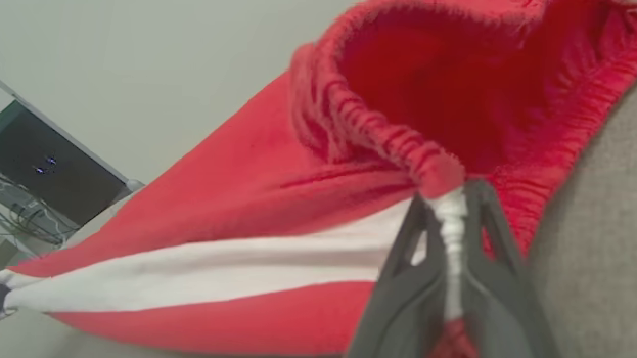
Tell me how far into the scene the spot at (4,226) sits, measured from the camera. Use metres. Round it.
2.04 m
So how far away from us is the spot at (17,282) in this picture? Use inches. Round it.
12 in
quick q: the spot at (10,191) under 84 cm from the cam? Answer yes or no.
no
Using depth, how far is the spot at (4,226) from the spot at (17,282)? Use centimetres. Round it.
197 cm
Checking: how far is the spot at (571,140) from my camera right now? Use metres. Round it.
0.14 m
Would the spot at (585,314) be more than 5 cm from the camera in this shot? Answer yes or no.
yes
